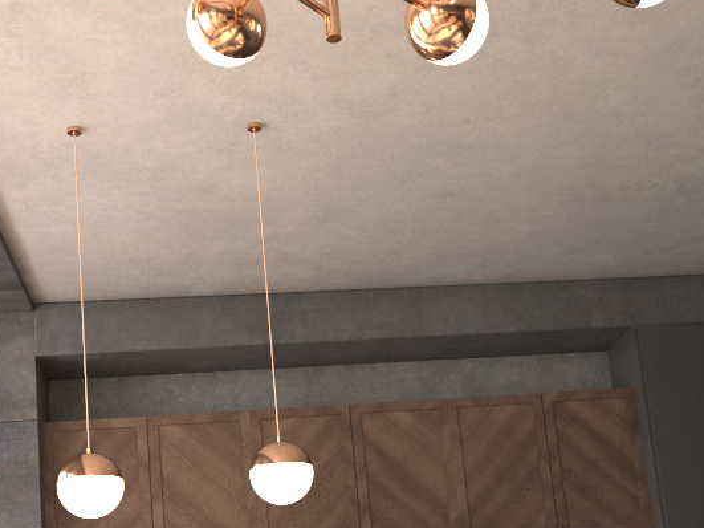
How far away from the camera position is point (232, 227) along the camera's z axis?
5.78 m

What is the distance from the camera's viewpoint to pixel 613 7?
169 inches

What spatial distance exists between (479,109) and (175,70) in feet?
4.07

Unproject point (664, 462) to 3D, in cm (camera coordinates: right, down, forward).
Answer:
(178, 112, 654)

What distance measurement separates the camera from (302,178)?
535 cm

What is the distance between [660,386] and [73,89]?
3.81 meters

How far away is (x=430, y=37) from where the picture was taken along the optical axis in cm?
272

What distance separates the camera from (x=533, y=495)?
6548mm

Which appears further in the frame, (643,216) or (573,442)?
(573,442)

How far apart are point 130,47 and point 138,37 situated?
62mm

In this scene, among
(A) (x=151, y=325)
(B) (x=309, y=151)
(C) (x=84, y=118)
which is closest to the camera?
(C) (x=84, y=118)

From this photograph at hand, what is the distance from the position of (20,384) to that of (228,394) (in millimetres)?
1213

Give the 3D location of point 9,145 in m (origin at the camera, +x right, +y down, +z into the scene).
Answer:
(-1.36, -0.46, 4.84)

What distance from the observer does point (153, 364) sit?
6.72 metres

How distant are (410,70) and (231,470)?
276cm

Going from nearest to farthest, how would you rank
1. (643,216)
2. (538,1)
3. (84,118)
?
1. (538,1)
2. (84,118)
3. (643,216)

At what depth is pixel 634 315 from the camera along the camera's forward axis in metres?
6.87

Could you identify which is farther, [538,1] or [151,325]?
[151,325]

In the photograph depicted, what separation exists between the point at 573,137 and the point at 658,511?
2442 millimetres

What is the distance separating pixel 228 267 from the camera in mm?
6260

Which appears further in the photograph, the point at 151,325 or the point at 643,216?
the point at 151,325

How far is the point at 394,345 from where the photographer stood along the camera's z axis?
6.80m

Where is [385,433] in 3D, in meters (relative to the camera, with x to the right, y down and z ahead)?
(0.19, 0.95, 6.59)
